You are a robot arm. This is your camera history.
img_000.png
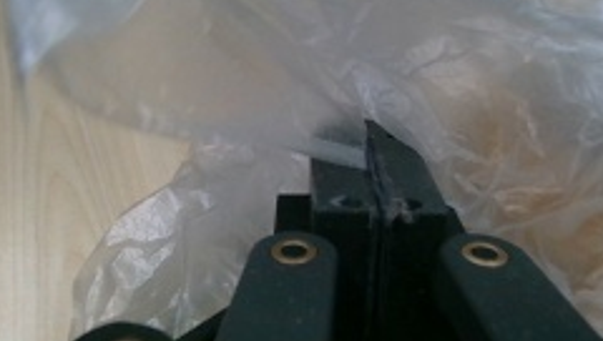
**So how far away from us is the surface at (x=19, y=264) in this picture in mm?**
231 mm.

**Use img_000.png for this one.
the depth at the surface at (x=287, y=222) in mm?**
92 mm.

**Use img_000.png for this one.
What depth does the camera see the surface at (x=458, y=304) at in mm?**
67 mm.

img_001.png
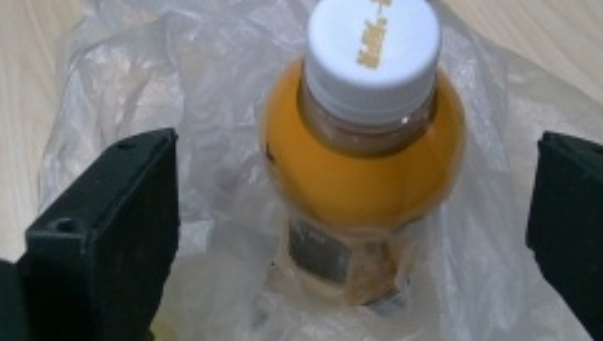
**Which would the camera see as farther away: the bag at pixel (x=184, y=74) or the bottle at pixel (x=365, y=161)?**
The bag.

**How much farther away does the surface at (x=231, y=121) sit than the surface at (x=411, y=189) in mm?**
77 mm.

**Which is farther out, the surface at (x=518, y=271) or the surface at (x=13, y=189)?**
The surface at (x=13, y=189).

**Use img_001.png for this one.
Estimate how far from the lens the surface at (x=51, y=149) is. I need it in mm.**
200 mm.

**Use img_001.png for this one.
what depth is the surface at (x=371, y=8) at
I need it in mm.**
118 mm.

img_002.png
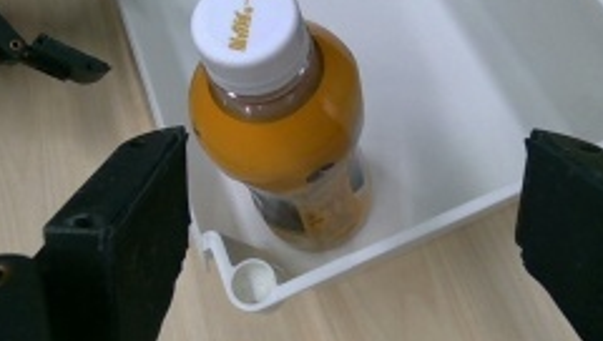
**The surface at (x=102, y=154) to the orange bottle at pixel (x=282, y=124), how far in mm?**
198 mm.

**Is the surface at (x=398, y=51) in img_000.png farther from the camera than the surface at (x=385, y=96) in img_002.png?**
No.

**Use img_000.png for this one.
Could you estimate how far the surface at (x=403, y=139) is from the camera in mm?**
114 mm.

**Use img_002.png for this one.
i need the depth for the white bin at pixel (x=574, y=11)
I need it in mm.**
243 mm.

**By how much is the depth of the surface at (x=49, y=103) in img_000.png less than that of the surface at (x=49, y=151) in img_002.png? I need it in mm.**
51 mm.

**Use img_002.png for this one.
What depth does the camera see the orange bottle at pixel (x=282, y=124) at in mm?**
163 mm.

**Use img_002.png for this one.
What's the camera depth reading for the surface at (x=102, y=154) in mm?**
325 mm.

